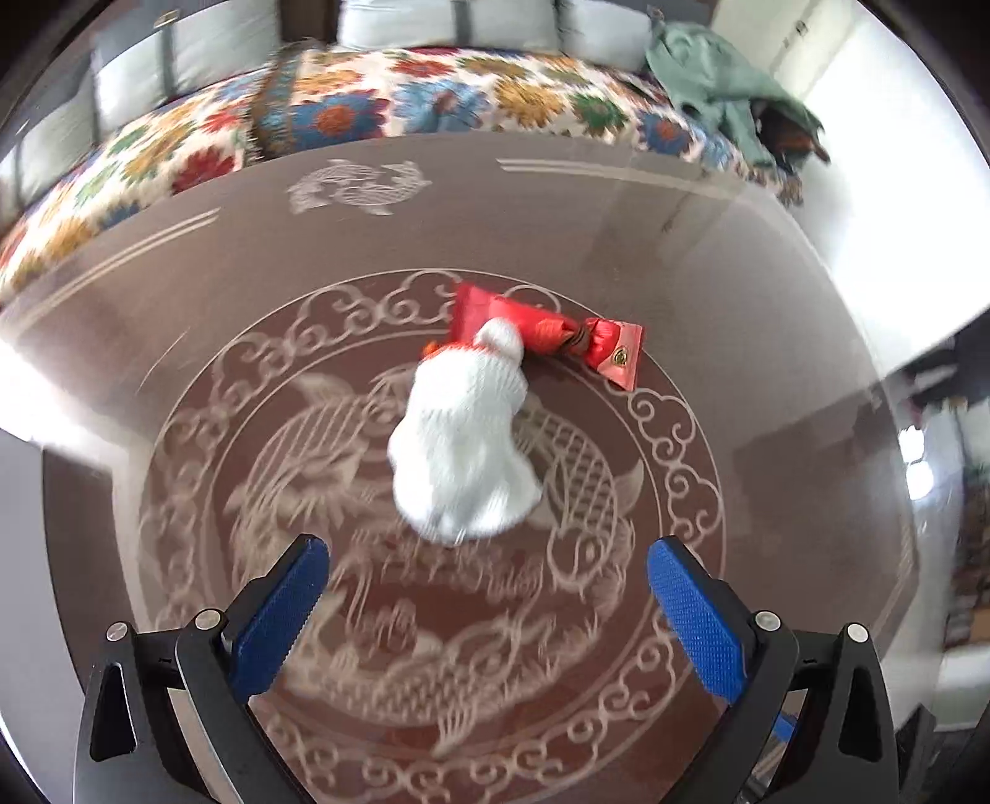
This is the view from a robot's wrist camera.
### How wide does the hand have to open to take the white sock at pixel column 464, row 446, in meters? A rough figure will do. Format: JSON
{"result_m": 0.05}

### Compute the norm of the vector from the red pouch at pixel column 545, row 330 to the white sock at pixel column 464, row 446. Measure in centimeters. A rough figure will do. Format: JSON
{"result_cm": 8}

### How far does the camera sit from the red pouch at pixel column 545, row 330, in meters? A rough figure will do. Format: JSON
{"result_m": 0.19}

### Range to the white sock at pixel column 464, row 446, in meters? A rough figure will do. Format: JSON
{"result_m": 0.15}

